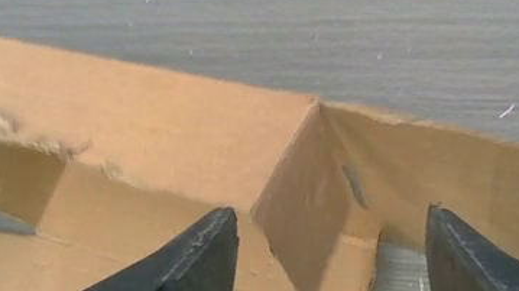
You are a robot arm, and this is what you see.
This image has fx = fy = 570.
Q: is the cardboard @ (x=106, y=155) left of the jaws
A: Yep
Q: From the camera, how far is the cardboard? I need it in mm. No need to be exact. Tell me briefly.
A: The cardboard sits 215 mm from the camera.
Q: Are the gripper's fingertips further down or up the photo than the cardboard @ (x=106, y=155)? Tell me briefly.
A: The gripper's fingertips are further down in the photo.
